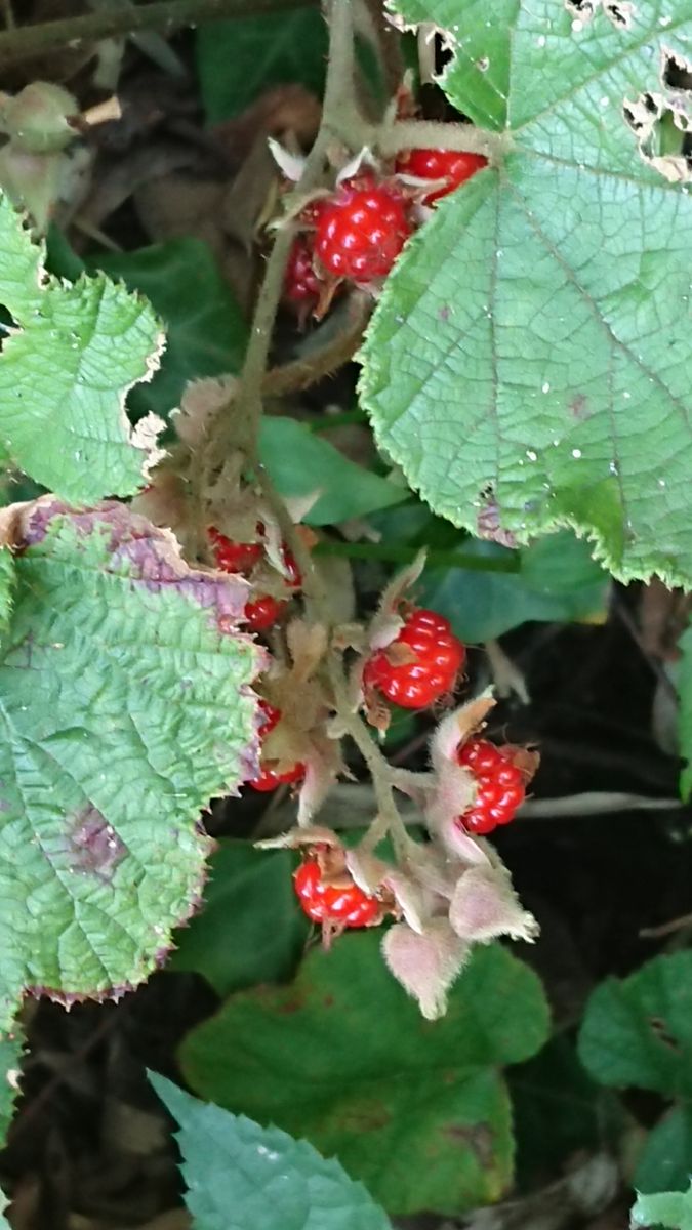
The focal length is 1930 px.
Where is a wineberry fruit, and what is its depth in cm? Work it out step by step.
Position in the image: (421, 663)
Opposite edges: (383, 695), (451, 627)
Apparent size = √((451 − 383)² + (695 − 627)²) = 96 px
Actual size ≈ 1.1 cm
Depth = focal length × actual size ÷ apparent size = 1930 × 1.1 ÷ 96 = 22.1 cm
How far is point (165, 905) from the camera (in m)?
0.222
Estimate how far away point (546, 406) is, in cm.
21.6
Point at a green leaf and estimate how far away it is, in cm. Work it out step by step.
Position in the image: (380, 1070)
Opposite edges: (189, 1035), (506, 1095)
Apparent size = √((506 − 189)² + (1095 − 1035)²) = 323 px
Actual size ≈ 4.5 cm
Depth = focal length × actual size ÷ apparent size = 1930 × 4.5 ÷ 323 = 26.9 cm
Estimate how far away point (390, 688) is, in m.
0.225
